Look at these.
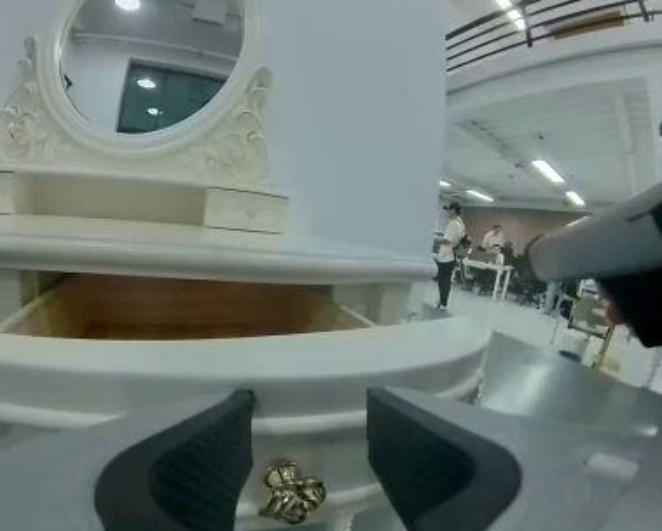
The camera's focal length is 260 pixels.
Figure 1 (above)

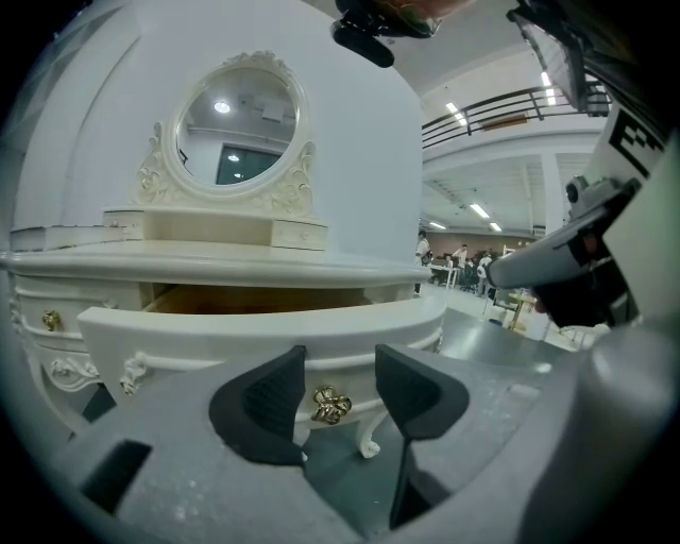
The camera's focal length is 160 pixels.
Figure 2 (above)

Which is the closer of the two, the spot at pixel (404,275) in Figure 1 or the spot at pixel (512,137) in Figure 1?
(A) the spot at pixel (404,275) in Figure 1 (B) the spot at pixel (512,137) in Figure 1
(A) the spot at pixel (404,275) in Figure 1
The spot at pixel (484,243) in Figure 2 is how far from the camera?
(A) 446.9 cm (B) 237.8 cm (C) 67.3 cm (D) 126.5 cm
(A) 446.9 cm
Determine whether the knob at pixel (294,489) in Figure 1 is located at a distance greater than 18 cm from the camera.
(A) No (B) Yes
(A) No
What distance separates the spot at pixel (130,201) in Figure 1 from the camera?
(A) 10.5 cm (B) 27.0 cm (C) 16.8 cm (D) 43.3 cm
(D) 43.3 cm
